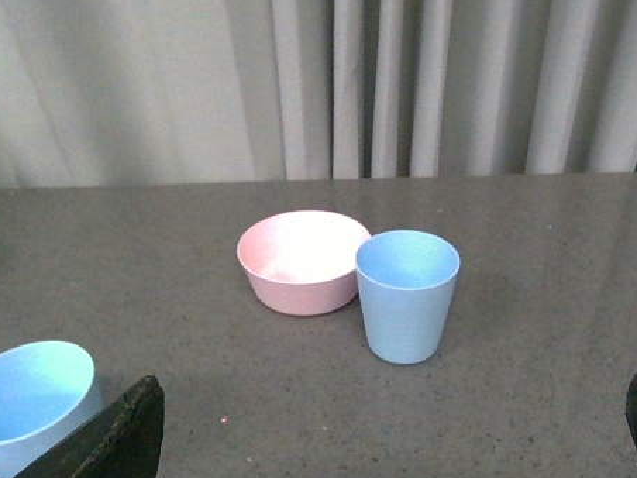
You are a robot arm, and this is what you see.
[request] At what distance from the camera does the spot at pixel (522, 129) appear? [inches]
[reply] 28.0
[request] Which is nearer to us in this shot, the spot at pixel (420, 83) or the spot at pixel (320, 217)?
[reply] spot at pixel (320, 217)
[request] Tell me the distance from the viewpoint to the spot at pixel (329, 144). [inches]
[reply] 28.2
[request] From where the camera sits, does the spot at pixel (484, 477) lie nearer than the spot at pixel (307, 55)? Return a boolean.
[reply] True
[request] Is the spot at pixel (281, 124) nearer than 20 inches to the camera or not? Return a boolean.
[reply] False
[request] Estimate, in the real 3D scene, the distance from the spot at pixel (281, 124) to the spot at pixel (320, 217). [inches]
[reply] 7.4
